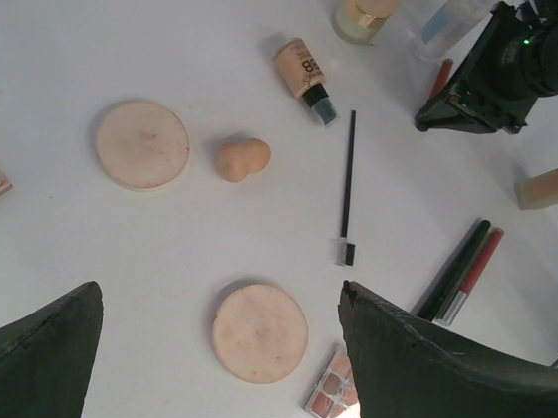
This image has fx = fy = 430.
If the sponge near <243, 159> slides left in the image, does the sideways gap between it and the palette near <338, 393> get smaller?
no
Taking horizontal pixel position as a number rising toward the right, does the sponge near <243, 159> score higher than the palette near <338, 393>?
no
